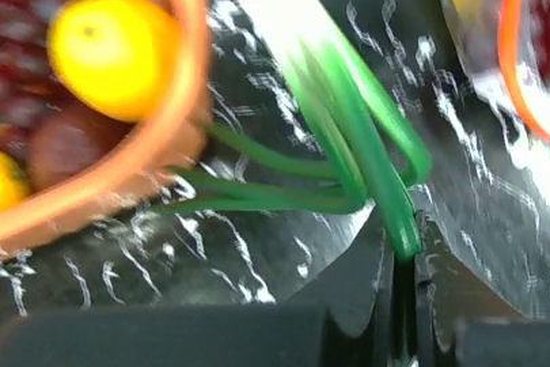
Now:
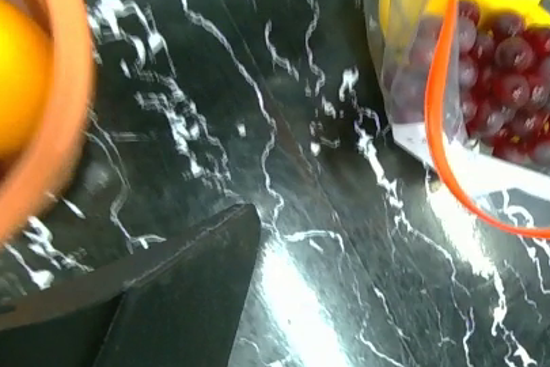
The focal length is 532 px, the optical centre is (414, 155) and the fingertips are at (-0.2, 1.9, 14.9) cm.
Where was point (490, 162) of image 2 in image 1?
out of view
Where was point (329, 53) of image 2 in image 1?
[407, 27]
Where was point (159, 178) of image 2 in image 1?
[272, 144]
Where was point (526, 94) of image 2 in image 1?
out of view
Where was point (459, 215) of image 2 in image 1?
[540, 166]
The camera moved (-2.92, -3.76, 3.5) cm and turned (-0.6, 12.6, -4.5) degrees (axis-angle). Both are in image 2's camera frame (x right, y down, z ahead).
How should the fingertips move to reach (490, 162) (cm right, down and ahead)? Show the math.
Same point in image 1: out of view, so can't triangulate
Depth ≈ 28.3 cm
Right of the camera = (x - centre x) × depth / focal length = (490 - 414) × 28.3 / 532 = 4.0 cm
Down from the camera = (y - centre y) × depth / focal length = (162 - 155) × 28.3 / 532 = 0.4 cm
From the fingertips = (right, down, depth) - fingertips = (4.0, 0.4, 28.3) - (-0.2, 1.9, 14.9) = (4.2, -1.5, 13.4) cm
Between the fingers? no
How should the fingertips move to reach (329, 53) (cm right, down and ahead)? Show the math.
Same point in image 1: (407, 27)
Lens distortion: small
With the camera's turn undone = (407, 27) rotated by (0.6, -12.6, 4.5) degrees = (298, 13)
Parallax in y = 13 - 53 = -40 px
Pixels from centre = 13 - 155 = -142 px
Depth = (focal length × move down - pixels from centre × move ahead) / parallax = (532 × (-3.76) - (-142) × 3.5) / (-40) = (-2000.32 - (-497)) / (-40) = -1503.32 / (-40) = 37.6 cm
Right of the camera = (x - centre x) × depth / focal length = (329 - 414) × 37.6 / 532 = -6.0 cm
Down from the camera = (y - centre y) × depth / focal length = (53 - 155) × 37.6 / 532 = -7.2 cm
From the fingertips = (right, down, depth) - fingertips = (-6.0, -7.2, 37.6) - (-0.2, 1.9, 14.9) = (-5.8, -9.1, 22.7) cm
Between the fingers? no
